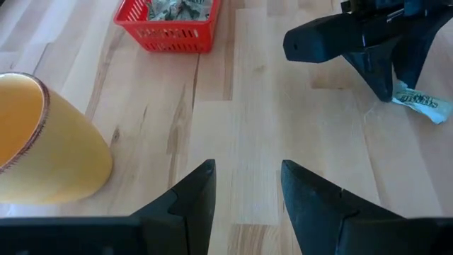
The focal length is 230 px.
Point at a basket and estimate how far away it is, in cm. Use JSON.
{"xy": [175, 35], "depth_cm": 26.1}
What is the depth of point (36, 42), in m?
0.335
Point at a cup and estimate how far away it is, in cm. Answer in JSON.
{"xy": [55, 158], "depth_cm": 15.3}
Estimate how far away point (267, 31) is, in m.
0.298
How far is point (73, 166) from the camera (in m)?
0.171
